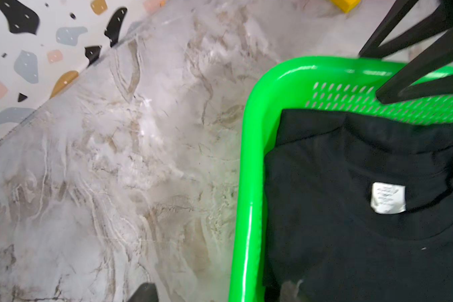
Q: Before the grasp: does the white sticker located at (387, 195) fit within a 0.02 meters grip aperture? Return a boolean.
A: false
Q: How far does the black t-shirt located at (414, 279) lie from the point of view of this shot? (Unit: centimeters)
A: around 21.5 centimeters
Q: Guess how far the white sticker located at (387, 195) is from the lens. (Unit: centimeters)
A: around 23.7 centimeters
